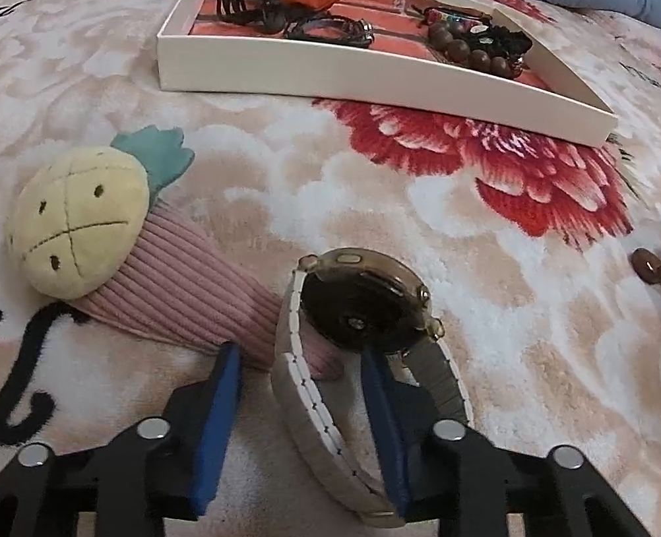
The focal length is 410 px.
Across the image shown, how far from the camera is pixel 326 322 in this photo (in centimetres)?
12.9

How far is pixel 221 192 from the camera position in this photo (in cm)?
16.7

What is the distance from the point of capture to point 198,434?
2.93 inches

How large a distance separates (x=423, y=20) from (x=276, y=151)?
30.1 cm

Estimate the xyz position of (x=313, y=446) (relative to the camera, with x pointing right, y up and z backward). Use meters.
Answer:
(-0.004, -0.047, -0.100)

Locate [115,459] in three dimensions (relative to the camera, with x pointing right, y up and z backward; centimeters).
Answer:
(-4.0, -3.7, -6.3)

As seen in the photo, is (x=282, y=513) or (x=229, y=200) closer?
(x=282, y=513)

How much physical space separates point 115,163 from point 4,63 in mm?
242

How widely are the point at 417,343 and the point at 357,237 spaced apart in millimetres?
58

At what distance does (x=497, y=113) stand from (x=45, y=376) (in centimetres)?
28.0

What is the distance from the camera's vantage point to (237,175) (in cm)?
17.5

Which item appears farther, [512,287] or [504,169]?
[504,169]

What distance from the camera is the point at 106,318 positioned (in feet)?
0.388

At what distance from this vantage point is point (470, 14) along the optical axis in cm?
35.0

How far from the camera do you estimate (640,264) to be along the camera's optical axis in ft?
0.644

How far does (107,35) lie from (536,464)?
1.144 ft

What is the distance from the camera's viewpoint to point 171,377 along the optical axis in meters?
0.116

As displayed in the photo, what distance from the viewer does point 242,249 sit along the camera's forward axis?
152 millimetres

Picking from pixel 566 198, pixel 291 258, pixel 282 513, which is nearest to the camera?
pixel 282 513

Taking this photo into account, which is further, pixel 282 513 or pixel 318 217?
pixel 318 217

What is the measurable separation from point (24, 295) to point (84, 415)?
0.054m

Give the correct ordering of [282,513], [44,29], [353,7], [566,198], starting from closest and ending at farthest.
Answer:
[282,513], [566,198], [44,29], [353,7]

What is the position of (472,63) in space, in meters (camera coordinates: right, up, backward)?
(0.123, 0.170, -0.298)
